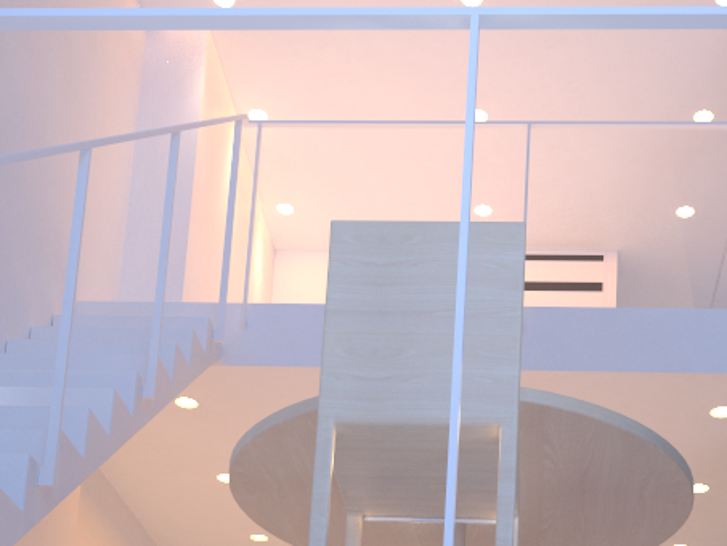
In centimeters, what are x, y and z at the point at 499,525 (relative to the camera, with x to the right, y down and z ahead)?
(12, 22, 123)

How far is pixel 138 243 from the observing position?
3.86 m

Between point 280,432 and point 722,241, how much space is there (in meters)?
3.48

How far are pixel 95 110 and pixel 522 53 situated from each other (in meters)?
1.23

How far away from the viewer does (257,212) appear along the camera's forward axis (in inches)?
189

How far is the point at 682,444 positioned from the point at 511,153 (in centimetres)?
135

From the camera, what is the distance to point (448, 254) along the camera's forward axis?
1.38 metres

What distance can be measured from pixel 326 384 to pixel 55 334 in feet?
6.27

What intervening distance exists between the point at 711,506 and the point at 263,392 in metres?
1.35

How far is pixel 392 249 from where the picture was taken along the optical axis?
4.55 feet

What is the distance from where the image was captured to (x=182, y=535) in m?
4.30

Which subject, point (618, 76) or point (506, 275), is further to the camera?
point (618, 76)

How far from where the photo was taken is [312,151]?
182 inches

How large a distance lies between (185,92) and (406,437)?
2889mm

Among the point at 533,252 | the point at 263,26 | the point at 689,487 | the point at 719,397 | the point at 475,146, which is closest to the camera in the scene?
the point at 263,26

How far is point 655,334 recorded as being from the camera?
3229 mm

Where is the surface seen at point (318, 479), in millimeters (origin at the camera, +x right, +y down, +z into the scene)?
(-44, 185, 1272)

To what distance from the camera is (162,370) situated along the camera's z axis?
2.83 m

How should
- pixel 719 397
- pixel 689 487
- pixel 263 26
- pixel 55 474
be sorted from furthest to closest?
pixel 719 397
pixel 55 474
pixel 689 487
pixel 263 26

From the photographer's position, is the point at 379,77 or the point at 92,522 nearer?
the point at 92,522

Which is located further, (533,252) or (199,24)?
(533,252)

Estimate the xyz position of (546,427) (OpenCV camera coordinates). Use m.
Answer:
(0.21, 0.17, 1.56)

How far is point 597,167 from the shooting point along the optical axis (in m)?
4.56
